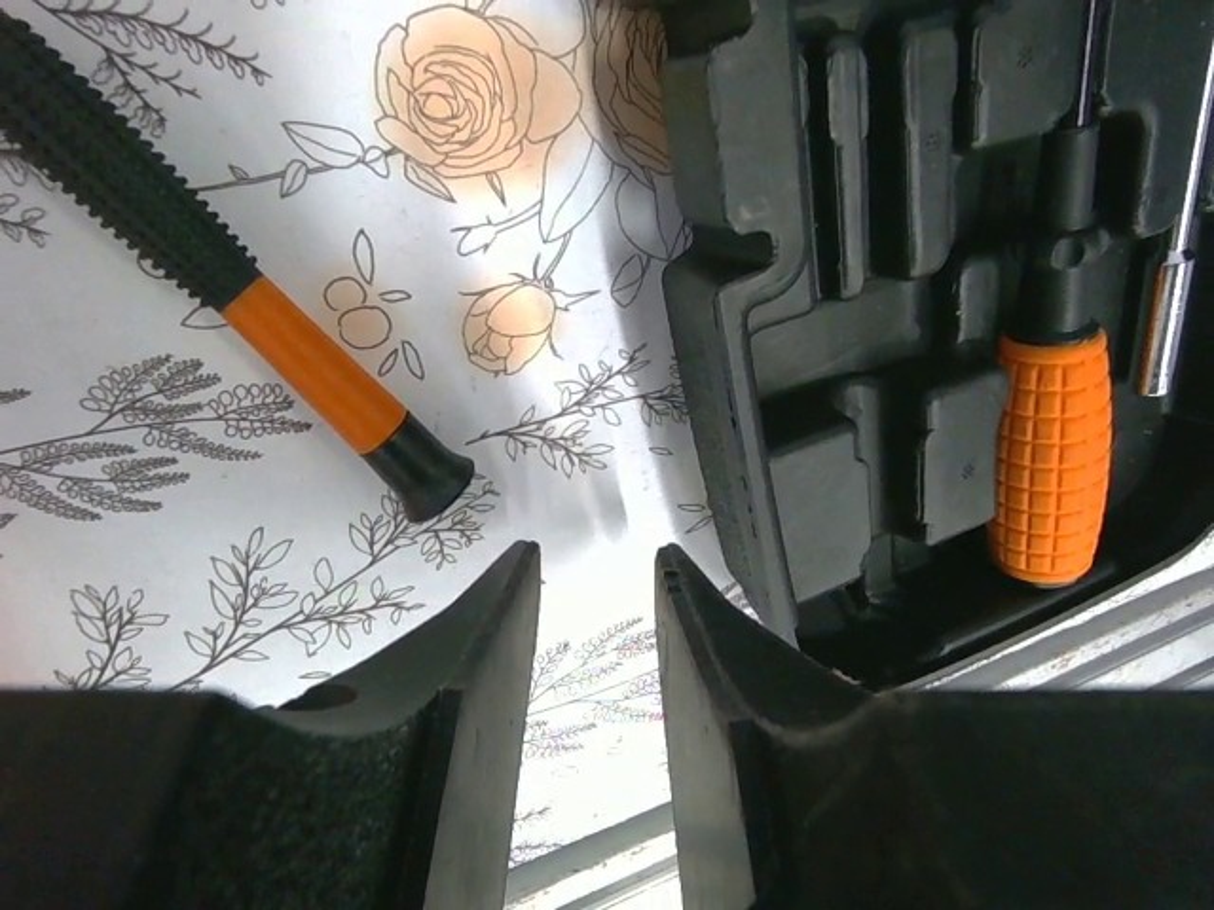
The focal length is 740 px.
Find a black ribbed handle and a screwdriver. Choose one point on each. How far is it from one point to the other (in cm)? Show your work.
Black ribbed handle: at (57, 118), depth ~ 9.7 cm
Screwdriver: at (1055, 427), depth ~ 15.8 cm
Difference across the image ~ 17.4 cm
Depth difference = 15.8 - 9.7 = 6.1 cm
Straight-line distance = sqrt(difference across the image**2 + depth difference**2) = sqrt(17.4**2 + 6.1**2) = 18.4 cm
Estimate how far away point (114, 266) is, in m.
0.113
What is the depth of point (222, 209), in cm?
11.5
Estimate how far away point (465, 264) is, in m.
0.131
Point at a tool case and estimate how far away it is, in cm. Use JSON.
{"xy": [858, 137], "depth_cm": 12.1}
